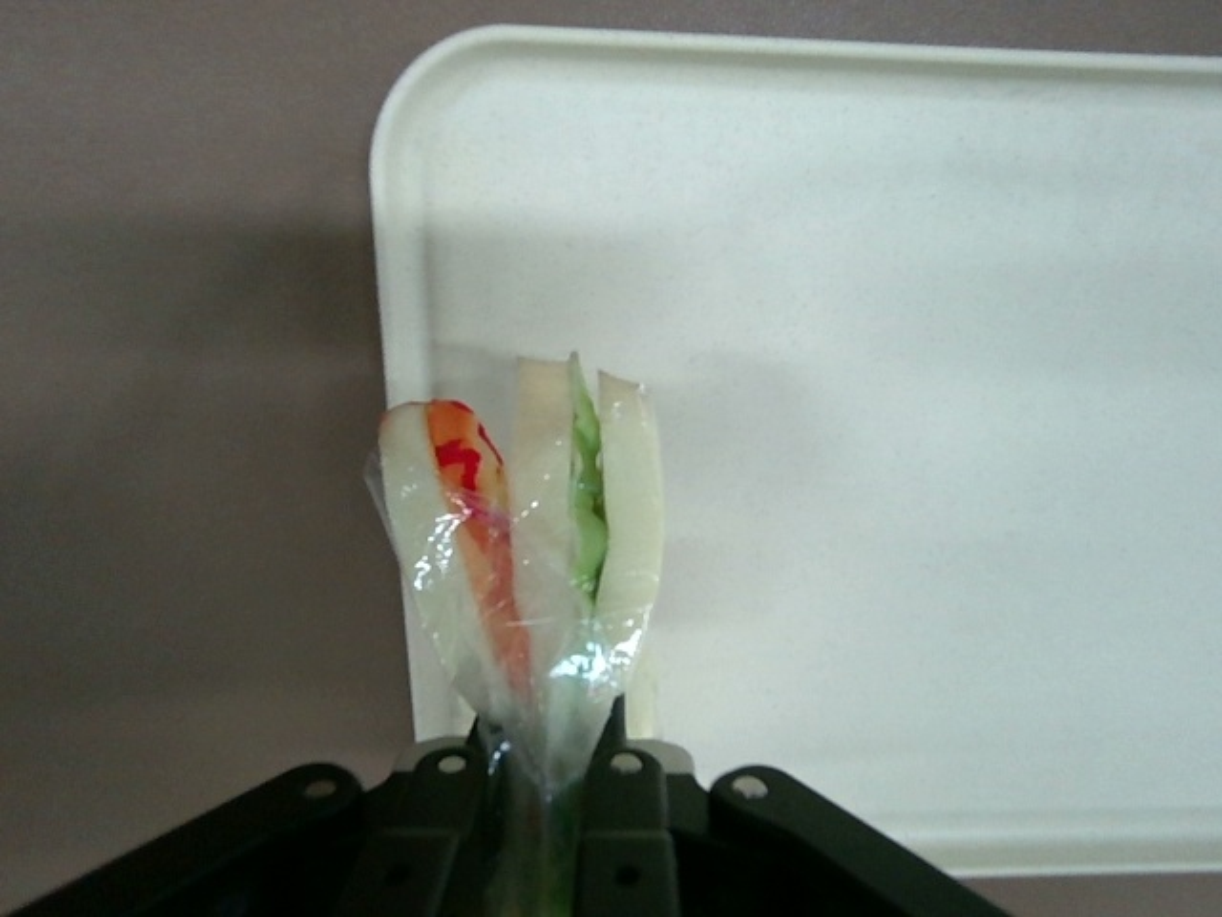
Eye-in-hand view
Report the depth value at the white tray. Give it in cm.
21.3 cm

